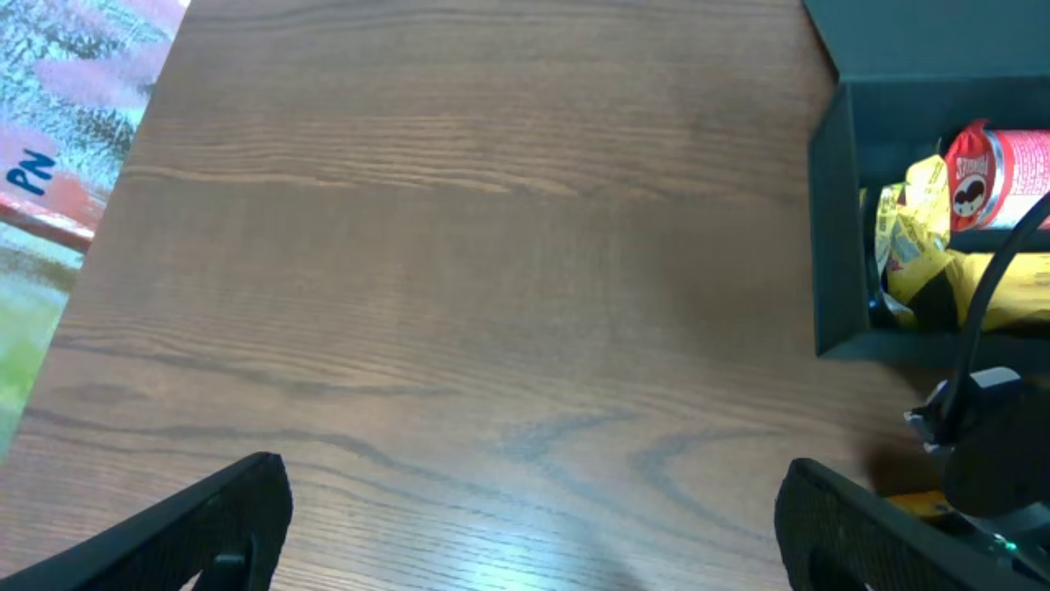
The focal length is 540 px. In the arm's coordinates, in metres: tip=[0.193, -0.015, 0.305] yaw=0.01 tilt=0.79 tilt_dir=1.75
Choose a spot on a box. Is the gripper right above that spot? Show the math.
Box: at (942, 63)
Going straight down, the gripper lands at: (601, 476)
Gap right in the image ~ 0.244 m
Gap up in the image ~ 0.267 m
Image right, in the arm's axes = (cos(yaw), sin(yaw)) = (cos(0.01), sin(0.01)) = (1.000, 0.010)
Image up, in the arm's axes = (-sin(yaw), cos(yaw)) = (-0.010, 1.000)
Move = gap right * image right + gap up * image up = 0.244 * (1.000, 0.010) + 0.267 * (-0.010, 1.000) = (0.241, 0.269) m
Goal = tip + move = (0.193, -0.015) + (0.241, 0.269) = (0.434, 0.254) m
Length of the move = sqrt(0.241**2 + 0.269**2) = 0.361 m
Lined up (within 0.02 m)? 0.361 >= 0.02, so no
